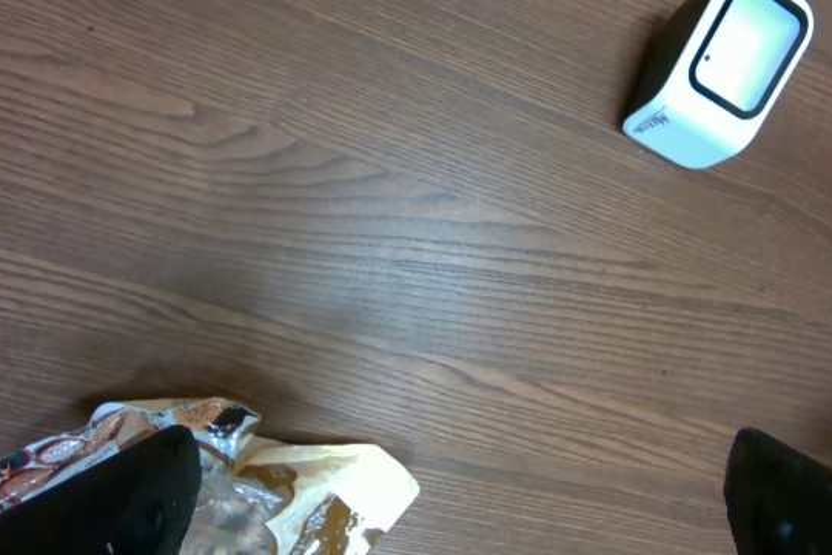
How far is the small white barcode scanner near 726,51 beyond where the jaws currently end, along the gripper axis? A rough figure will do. 33 centimeters in the pointing direction.
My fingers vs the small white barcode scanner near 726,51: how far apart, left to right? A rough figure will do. Something like 20 centimeters to the right.
